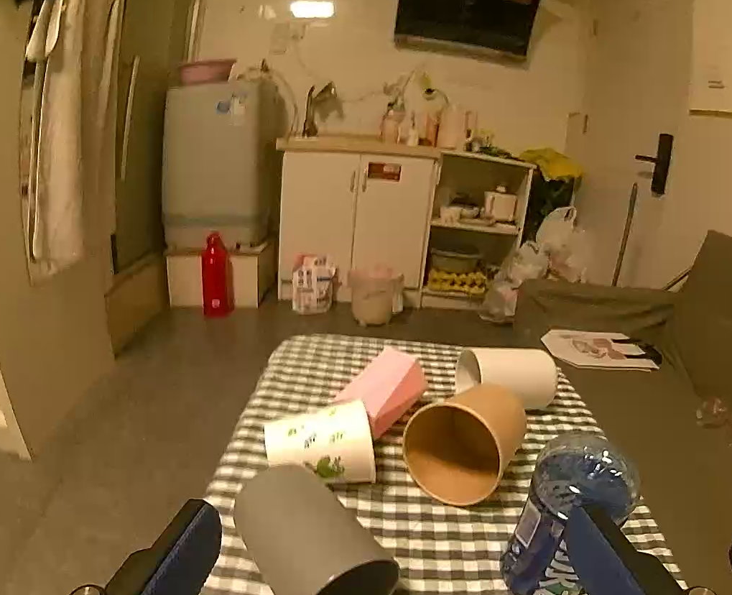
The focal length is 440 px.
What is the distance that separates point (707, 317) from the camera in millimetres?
1009

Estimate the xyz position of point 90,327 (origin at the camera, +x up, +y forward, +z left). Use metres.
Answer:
(-0.060, 1.351, 0.975)

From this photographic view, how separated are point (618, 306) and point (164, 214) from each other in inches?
76.09

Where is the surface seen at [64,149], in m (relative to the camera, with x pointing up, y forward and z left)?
(0.474, 1.013, 0.863)

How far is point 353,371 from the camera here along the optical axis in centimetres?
53.4

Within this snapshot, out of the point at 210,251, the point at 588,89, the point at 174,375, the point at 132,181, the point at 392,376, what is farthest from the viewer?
the point at 588,89

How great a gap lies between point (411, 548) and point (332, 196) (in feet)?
6.237

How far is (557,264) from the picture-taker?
2087mm

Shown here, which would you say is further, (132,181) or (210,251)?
(210,251)

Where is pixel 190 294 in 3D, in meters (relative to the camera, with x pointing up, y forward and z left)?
(0.041, 2.068, 0.861)

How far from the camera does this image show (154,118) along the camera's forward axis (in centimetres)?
175.9

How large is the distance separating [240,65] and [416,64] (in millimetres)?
960

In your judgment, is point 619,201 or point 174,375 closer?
point 174,375

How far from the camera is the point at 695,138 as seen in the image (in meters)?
1.217

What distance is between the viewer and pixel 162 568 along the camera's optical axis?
0.227ft

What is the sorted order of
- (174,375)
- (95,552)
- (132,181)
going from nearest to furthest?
(95,552) → (174,375) → (132,181)

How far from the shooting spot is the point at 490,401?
34.2 centimetres

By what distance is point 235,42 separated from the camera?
214.3cm

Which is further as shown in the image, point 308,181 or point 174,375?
point 308,181

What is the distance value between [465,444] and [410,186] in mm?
1779

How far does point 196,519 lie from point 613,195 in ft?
7.103

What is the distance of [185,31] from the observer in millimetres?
1957

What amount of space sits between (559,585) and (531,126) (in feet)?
8.321
